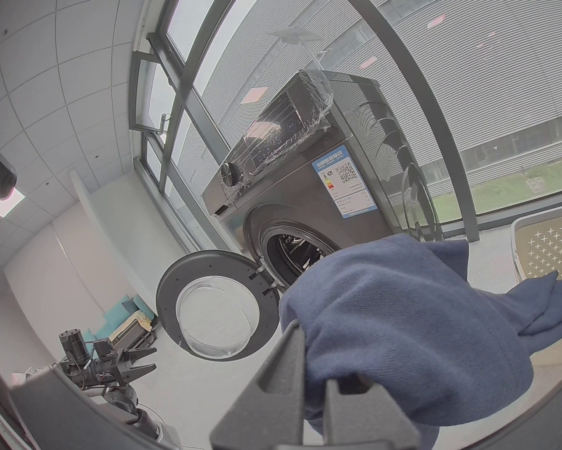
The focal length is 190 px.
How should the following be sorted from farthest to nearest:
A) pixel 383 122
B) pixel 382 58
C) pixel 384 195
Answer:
pixel 382 58 > pixel 383 122 > pixel 384 195

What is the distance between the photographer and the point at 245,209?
514 mm

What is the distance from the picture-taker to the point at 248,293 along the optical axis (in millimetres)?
652

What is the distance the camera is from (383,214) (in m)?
0.263

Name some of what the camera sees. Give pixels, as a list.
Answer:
- cloth (412,328)

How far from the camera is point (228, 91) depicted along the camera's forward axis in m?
1.309

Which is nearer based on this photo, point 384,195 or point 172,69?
point 384,195

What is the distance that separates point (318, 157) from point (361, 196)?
0.297 feet

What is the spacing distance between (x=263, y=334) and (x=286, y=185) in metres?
0.593

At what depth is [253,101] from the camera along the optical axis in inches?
48.00

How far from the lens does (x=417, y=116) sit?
25.01 inches

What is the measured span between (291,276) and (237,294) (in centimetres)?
19.5

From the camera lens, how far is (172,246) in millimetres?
3751

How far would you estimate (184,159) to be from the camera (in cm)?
240.2

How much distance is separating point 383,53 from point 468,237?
3.128 ft

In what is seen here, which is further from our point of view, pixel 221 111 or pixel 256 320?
pixel 221 111

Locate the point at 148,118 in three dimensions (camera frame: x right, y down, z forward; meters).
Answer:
(-2.099, -1.587, 2.425)

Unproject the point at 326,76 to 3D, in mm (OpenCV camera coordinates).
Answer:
(63, -229, 241)
